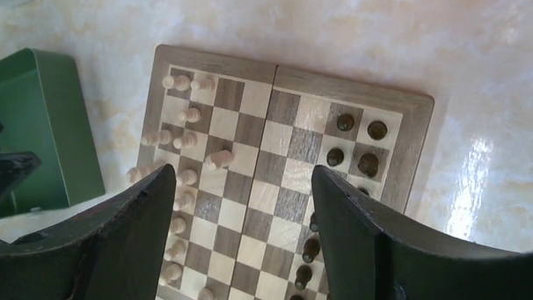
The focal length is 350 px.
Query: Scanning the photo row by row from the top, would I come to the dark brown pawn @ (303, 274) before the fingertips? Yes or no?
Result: no
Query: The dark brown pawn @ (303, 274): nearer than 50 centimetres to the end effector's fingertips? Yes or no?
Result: yes
